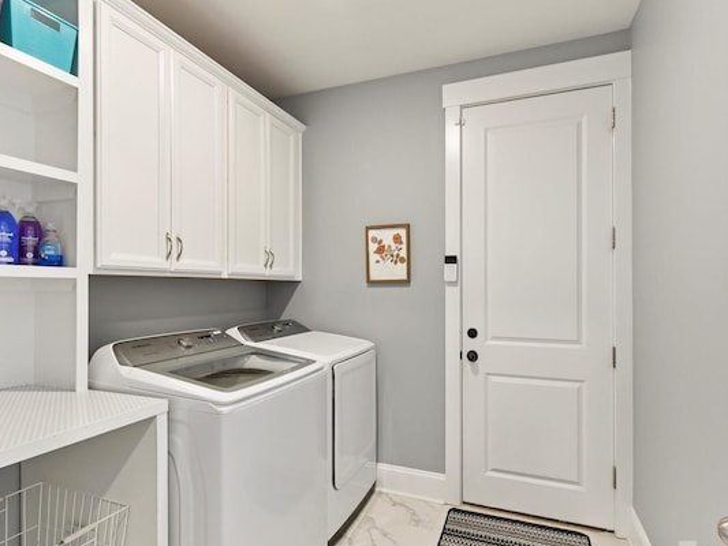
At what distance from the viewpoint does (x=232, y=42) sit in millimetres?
2317

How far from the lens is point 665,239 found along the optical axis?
1.51 meters

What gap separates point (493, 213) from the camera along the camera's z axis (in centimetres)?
233

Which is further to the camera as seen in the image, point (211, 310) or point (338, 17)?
point (211, 310)

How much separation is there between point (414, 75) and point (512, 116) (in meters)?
0.68

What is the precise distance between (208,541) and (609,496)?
1.98 metres

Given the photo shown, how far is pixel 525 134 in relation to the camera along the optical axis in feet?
7.46

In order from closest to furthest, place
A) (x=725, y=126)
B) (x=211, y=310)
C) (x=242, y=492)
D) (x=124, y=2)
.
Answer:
(x=725, y=126) → (x=242, y=492) → (x=124, y=2) → (x=211, y=310)

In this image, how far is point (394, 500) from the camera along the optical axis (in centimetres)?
240

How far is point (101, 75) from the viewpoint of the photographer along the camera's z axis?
1.53 metres

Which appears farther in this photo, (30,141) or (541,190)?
(541,190)

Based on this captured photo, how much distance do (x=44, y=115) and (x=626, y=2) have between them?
2540mm

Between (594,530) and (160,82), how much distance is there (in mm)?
3022

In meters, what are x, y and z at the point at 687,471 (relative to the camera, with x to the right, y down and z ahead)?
(1.09, 0.67, 1.27)

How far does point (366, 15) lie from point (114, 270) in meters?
1.66

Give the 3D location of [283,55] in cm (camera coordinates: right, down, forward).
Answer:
(-46, -125, 242)

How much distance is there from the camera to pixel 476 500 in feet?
7.53

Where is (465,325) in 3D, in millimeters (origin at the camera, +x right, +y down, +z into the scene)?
(608, 317, 2367)

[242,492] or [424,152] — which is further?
[424,152]

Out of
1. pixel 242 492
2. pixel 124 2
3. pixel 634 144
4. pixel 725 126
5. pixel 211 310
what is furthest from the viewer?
pixel 211 310

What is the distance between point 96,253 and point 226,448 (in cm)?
86

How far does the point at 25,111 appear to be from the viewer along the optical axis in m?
1.60

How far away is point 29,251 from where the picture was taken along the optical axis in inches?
56.9
